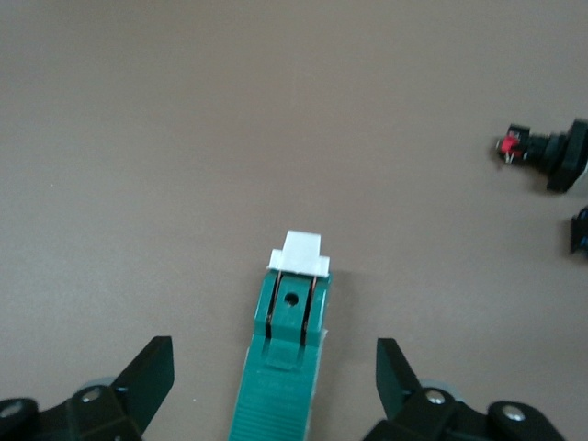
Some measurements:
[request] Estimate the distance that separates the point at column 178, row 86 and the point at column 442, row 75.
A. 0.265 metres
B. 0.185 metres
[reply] A.
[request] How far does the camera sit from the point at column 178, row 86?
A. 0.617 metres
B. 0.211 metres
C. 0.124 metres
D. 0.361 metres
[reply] D.
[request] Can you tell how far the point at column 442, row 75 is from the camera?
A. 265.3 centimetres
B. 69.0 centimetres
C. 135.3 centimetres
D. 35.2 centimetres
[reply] D.
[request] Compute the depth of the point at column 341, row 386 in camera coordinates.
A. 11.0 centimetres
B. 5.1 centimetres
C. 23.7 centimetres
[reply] C.
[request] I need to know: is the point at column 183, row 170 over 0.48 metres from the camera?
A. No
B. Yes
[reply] A.
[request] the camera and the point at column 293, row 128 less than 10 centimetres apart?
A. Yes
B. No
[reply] B.
